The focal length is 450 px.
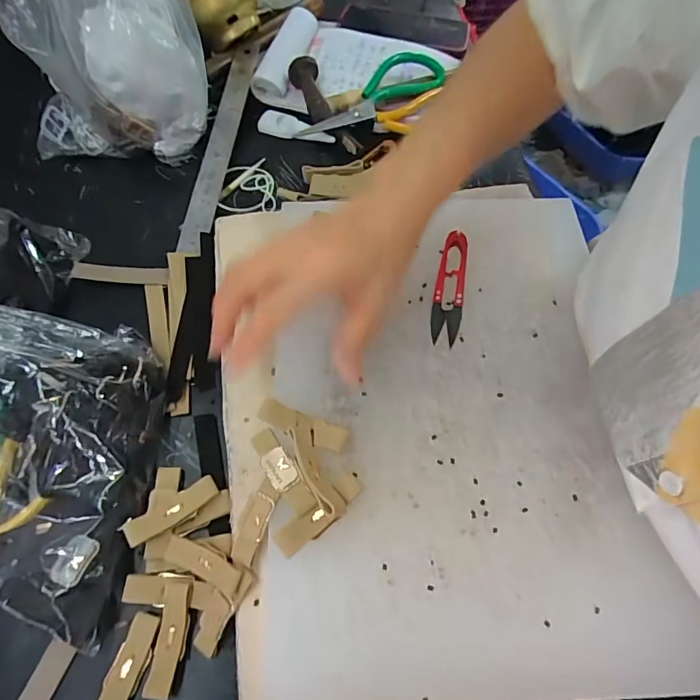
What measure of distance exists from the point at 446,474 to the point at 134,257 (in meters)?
0.339

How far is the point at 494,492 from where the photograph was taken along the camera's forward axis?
0.281m

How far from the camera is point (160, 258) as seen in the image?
412 millimetres

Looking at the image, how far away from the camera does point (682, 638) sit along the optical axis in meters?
0.249

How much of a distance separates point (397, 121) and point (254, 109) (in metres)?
0.166

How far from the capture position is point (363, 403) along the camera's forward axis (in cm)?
30.7

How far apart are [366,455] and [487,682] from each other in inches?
5.31

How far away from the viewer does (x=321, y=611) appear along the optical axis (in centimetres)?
25.1

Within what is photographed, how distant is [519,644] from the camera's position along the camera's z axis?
0.806ft

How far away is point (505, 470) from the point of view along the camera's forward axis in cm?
28.9

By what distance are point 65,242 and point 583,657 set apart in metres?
0.500

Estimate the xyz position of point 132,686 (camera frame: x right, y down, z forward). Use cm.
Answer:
(-12.9, 20.0, 26.5)

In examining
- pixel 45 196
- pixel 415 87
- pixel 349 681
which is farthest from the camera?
pixel 415 87

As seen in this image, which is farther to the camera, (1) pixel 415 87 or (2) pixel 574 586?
(1) pixel 415 87

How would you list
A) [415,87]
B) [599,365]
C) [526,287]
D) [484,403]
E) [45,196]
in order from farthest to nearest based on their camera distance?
[415,87]
[45,196]
[526,287]
[484,403]
[599,365]

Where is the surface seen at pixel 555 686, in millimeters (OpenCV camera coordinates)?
(109, 178, 237)

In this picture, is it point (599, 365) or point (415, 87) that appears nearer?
point (599, 365)

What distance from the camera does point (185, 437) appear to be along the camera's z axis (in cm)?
34.0

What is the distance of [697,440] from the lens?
0.720 ft

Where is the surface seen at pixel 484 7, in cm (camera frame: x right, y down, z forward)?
(62.4, -158.4, 206.7)

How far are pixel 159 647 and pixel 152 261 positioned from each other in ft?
1.004

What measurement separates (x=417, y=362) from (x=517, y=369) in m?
0.073

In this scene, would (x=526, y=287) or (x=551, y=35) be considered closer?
(x=551, y=35)
